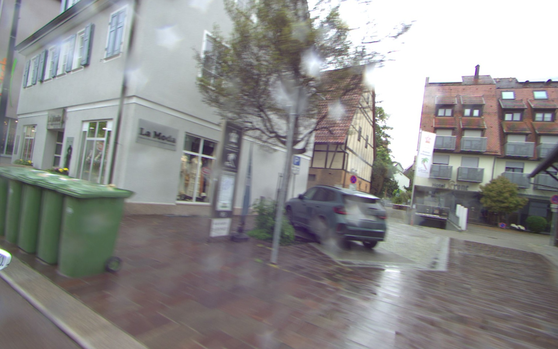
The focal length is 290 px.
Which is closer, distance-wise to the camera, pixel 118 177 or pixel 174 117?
pixel 118 177

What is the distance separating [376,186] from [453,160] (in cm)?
880

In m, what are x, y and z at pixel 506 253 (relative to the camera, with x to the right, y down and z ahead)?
(9.32, 2.81, 11.83)

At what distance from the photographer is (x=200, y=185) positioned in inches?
429

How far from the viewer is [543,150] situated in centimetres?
2600

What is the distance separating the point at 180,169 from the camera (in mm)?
8917

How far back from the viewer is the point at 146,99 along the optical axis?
25.5 ft

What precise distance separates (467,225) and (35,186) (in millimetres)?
30097

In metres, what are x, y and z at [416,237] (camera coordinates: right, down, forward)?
(6.44, 2.50, 13.54)

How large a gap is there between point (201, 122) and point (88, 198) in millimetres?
6359

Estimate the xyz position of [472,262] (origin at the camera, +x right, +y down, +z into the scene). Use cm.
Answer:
(584, 233, 871)

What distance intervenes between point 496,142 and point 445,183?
19.3 ft

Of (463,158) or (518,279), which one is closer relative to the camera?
(518,279)

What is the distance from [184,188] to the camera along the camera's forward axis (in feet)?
32.6

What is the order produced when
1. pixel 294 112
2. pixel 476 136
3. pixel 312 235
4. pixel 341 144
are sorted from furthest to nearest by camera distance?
pixel 476 136 > pixel 341 144 > pixel 312 235 > pixel 294 112

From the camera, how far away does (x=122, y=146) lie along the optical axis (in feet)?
25.5

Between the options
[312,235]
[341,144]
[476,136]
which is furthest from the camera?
[476,136]

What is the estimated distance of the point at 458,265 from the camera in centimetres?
796

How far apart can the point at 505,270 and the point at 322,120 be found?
6476 millimetres

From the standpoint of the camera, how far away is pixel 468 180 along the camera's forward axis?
89.5 ft

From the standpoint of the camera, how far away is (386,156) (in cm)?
3100

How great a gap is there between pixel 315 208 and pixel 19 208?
6539mm
